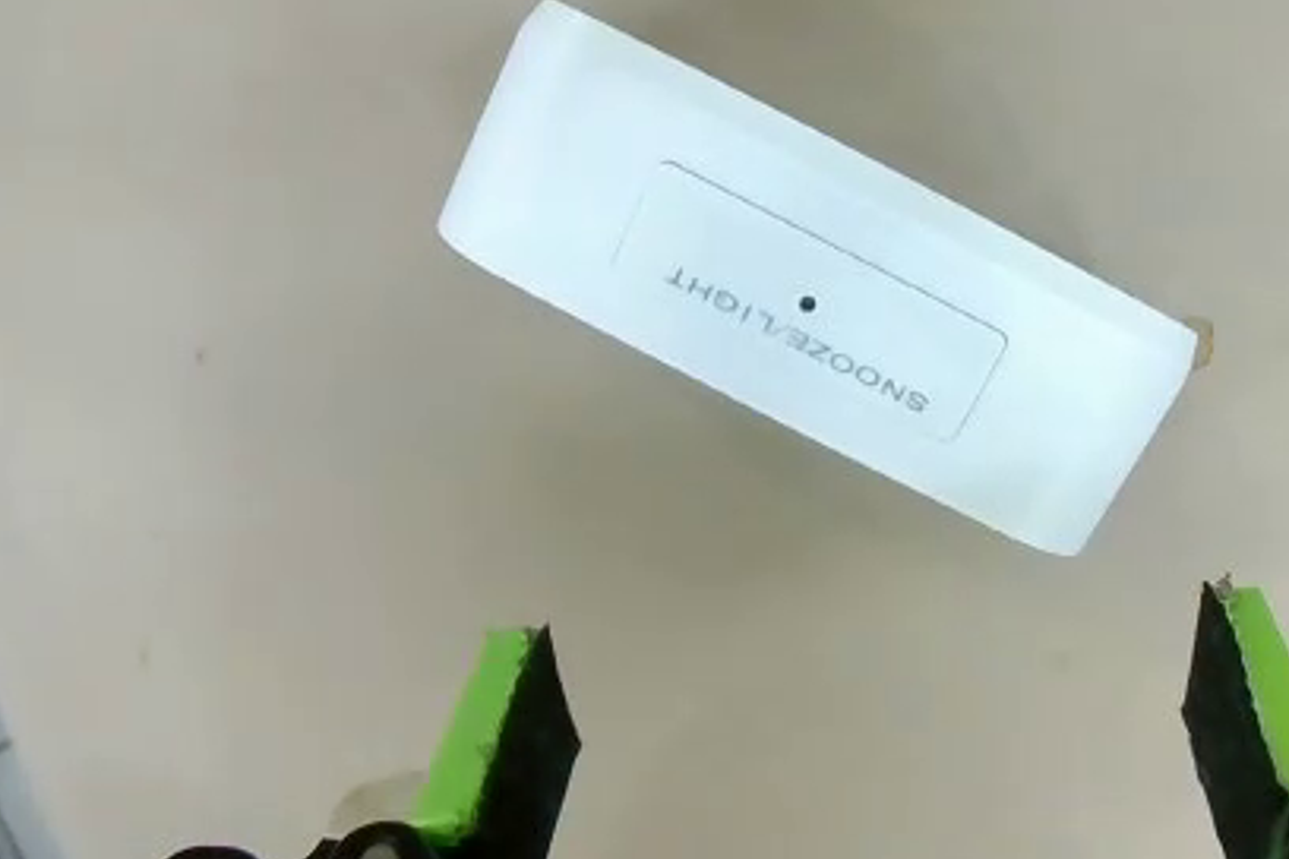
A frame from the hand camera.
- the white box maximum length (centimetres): 13.2
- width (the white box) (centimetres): 4.7
